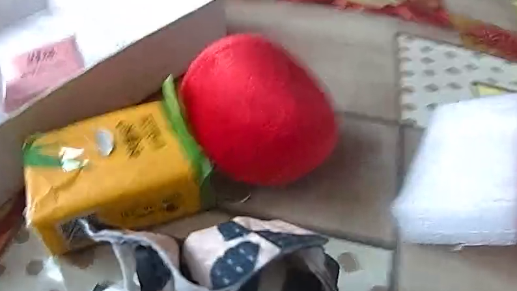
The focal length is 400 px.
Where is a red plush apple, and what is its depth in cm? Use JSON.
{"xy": [260, 116], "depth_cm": 14.0}
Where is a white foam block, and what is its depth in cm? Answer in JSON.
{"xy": [484, 174], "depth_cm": 14.2}
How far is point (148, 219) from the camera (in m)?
0.156
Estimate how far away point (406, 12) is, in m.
0.333
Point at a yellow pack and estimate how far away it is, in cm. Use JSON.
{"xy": [130, 168], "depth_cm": 15.0}
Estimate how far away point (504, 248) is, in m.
0.149
